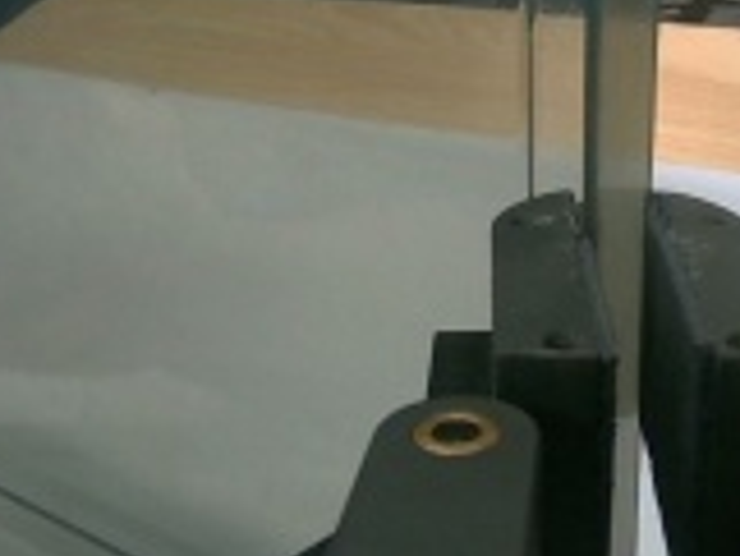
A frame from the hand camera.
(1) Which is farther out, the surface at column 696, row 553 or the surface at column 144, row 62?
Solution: surface at column 144, row 62
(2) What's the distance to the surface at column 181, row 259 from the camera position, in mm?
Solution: 161
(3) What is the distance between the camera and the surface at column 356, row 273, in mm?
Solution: 134
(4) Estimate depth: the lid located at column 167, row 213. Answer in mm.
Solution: 159
